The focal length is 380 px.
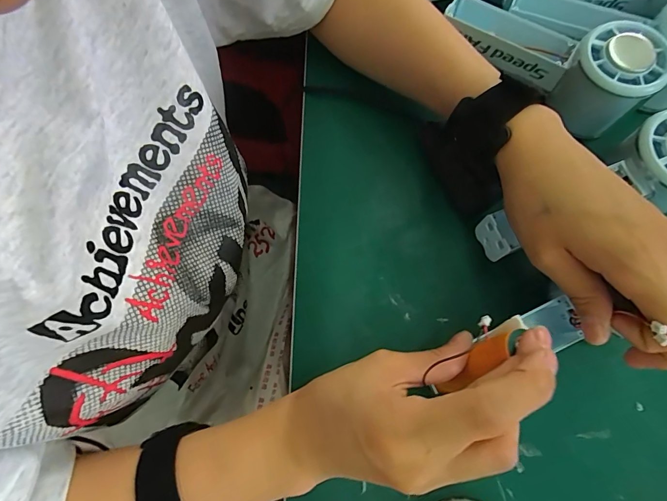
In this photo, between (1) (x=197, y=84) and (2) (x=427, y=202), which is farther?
(2) (x=427, y=202)

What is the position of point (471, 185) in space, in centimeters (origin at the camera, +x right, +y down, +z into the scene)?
(8.9, -4.2, 24.6)

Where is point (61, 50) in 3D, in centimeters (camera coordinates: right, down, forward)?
(-10.8, -7.9, 14.9)

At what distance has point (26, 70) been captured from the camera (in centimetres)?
15.0

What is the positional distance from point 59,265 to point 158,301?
5.3 centimetres

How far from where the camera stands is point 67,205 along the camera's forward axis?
154 millimetres

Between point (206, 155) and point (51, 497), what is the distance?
19.2 centimetres

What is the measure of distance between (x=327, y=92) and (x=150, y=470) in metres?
0.288

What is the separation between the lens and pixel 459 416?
0.144 m

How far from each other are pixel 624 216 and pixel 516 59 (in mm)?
165

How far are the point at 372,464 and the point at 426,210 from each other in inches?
6.79

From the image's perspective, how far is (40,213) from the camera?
5.88 inches

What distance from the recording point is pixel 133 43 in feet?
0.575

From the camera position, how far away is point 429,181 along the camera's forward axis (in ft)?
0.909

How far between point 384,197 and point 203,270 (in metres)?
0.141

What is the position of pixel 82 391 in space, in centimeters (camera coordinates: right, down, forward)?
(-12.4, 6.9, 19.1)

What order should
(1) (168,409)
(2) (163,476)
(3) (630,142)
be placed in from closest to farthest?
(2) (163,476)
(3) (630,142)
(1) (168,409)

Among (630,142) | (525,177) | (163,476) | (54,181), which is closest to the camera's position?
(54,181)

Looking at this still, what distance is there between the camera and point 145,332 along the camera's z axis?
0.648 ft

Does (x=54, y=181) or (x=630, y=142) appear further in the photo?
(x=630, y=142)

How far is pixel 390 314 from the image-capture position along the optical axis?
0.264 meters

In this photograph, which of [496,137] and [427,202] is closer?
[496,137]

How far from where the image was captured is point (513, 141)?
20.2 centimetres
